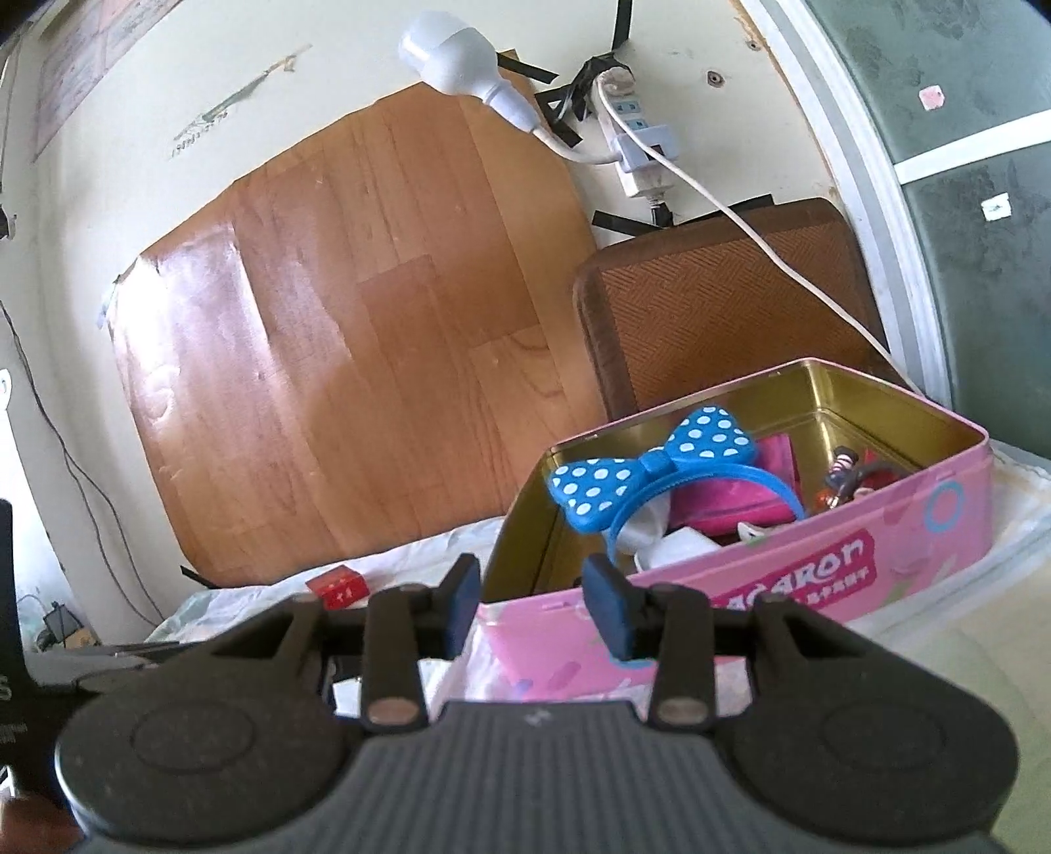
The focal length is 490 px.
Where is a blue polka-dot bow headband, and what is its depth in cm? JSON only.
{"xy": [596, 493], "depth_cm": 34.0}
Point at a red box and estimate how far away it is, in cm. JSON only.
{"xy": [341, 585], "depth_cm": 47.2}
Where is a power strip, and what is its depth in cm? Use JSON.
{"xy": [640, 176], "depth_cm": 45.5}
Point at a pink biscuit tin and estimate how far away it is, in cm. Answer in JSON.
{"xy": [848, 561], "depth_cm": 19.7}
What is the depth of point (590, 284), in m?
0.504
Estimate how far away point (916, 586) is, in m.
0.195
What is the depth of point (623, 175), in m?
0.468
